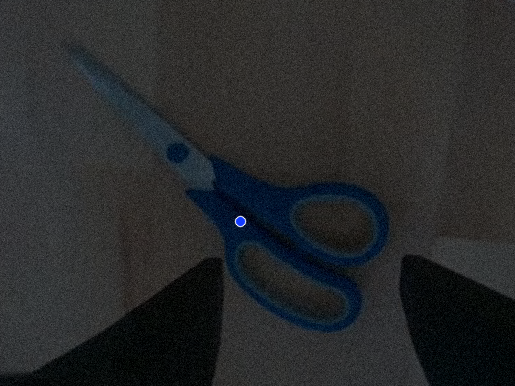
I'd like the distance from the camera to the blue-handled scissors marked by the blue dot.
22.5 centimeters
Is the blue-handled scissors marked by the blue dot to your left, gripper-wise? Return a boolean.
true
